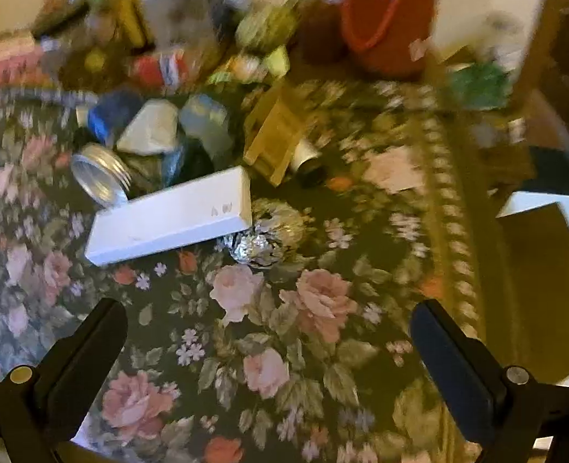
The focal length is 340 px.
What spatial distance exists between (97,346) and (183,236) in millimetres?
170

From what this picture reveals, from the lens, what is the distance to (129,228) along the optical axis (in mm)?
266

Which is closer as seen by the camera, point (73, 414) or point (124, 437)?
point (73, 414)

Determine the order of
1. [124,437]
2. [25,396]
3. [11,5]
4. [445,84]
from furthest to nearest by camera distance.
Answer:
[11,5] > [445,84] > [124,437] > [25,396]

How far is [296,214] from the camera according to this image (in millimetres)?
249

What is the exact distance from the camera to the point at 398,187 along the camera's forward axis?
28.4 cm

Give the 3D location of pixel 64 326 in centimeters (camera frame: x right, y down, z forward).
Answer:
(-20.1, 9.1, 25.4)

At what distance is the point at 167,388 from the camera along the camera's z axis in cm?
22.7

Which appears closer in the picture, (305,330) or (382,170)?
(305,330)

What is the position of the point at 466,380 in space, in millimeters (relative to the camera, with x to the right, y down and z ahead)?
(48, 40, 74)

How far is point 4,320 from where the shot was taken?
10.28 inches

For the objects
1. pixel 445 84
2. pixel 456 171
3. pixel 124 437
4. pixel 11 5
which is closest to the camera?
pixel 124 437

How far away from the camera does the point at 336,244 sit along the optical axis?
26.6cm

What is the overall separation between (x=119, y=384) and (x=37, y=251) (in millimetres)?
182

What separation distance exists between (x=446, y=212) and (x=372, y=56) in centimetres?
19.1

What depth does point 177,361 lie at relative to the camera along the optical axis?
23.7 cm

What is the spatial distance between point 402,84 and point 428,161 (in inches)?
4.02

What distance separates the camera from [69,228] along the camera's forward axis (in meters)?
0.304

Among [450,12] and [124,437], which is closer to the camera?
[124,437]

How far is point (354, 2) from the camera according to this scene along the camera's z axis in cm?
29.9

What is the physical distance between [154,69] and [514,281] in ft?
1.415

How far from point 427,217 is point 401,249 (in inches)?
1.56

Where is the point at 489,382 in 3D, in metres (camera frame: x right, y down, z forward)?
(0.051, 0.038, 0.067)
